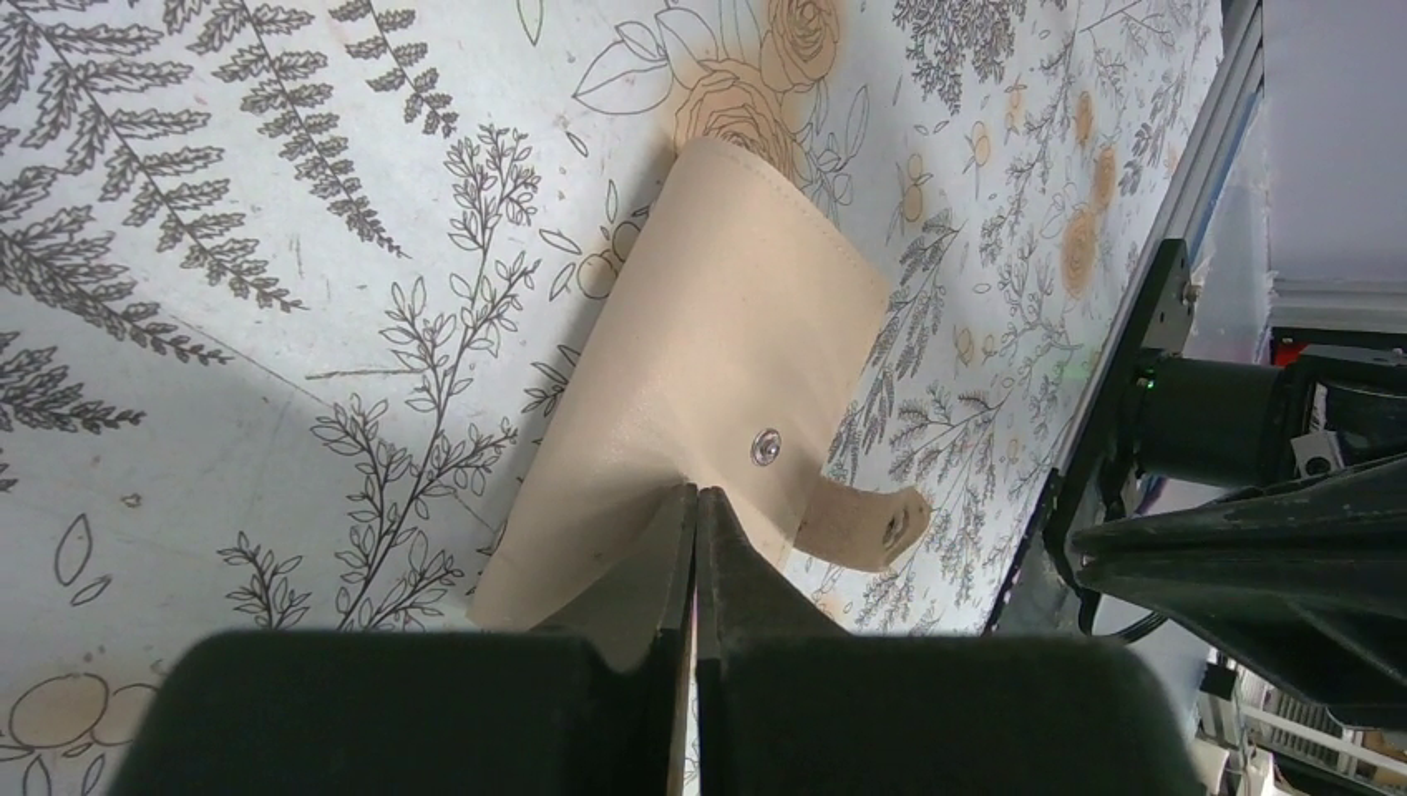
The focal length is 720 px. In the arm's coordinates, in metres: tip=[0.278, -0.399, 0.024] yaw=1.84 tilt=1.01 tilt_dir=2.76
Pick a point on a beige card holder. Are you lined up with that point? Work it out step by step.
Beige card holder: pixel (720, 365)
Where the gripper would land, going straight down: (645, 481)
Offset right in the image ≈ 0.007 m
Offset up in the image ≈ 0.027 m
Image right, in the arm's axes = (cos(yaw), sin(yaw)) = (cos(1.84), sin(1.84)) = (-0.266, 0.964)
Image up, in the arm's axes = (-sin(yaw), cos(yaw)) = (-0.964, -0.266)
Move = offset right × image right + offset up × image up = 0.007 × (-0.266, 0.964) + 0.027 × (-0.964, -0.266) = (-0.028, 0.000) m
Goal = tip + move = (0.278, -0.399) + (-0.028, 0.000) = (0.250, -0.399) m
Distance to move = √((-0.028)² + 0.000²) = 0.028 m
Lined up (within 0.02 m)? 0.028 ≥ 0.02, so no
